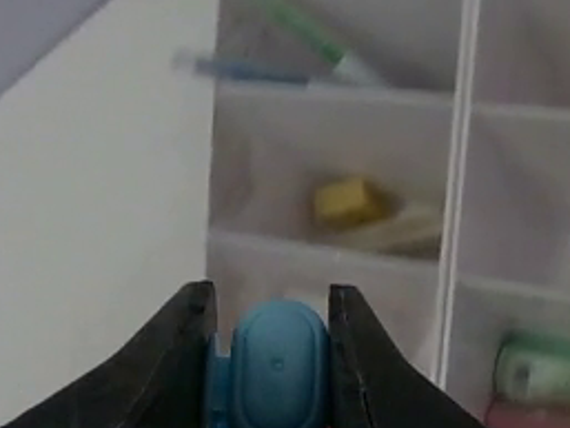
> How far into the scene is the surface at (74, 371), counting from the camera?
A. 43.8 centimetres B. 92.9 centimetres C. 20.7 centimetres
A.
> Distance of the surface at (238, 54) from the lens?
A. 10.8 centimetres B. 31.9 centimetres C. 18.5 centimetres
B.
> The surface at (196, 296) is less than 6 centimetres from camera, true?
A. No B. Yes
A.
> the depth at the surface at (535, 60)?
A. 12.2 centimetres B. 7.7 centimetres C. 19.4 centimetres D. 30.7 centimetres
D.
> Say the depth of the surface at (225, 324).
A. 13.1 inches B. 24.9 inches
A.
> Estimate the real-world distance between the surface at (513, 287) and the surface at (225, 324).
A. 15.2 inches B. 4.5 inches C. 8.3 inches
B.
